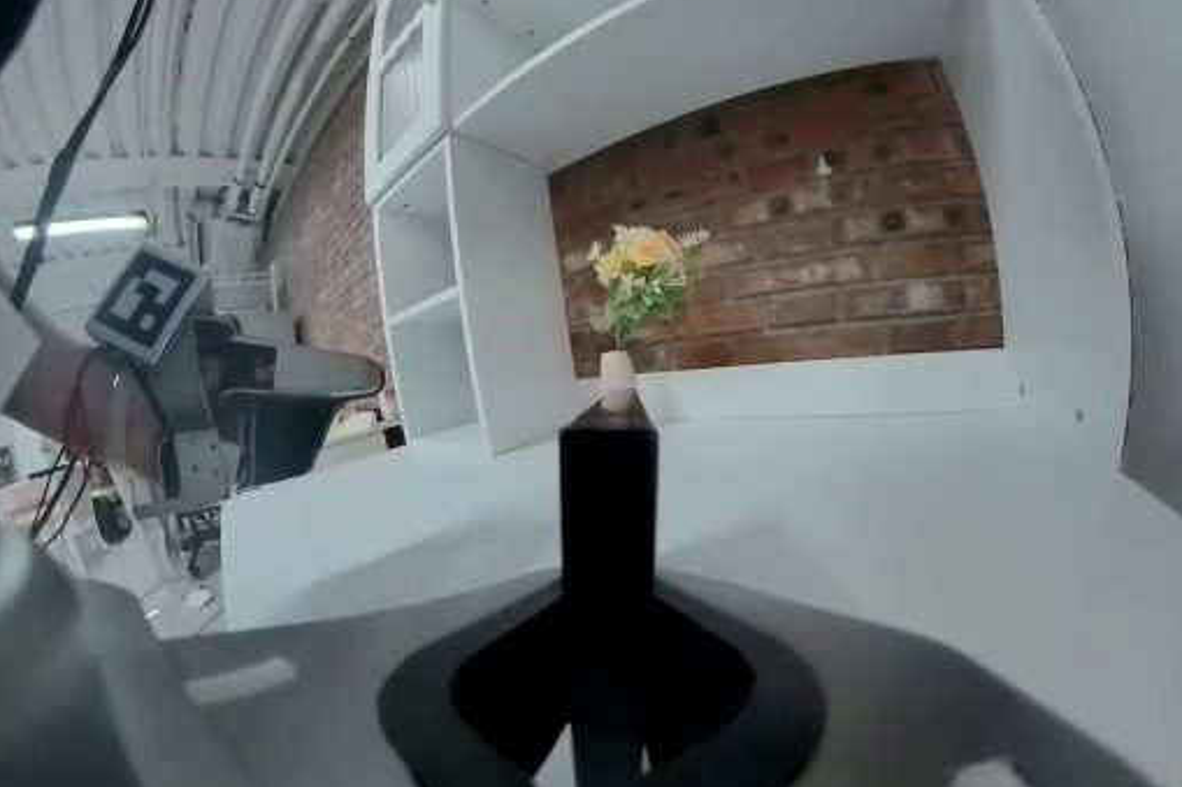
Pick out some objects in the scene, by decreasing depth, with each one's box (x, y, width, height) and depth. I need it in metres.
1. white shelf unit: [376, 135, 205, 320], 0.478 m
2. white vase with flowers: [588, 225, 123, 186], 0.412 m

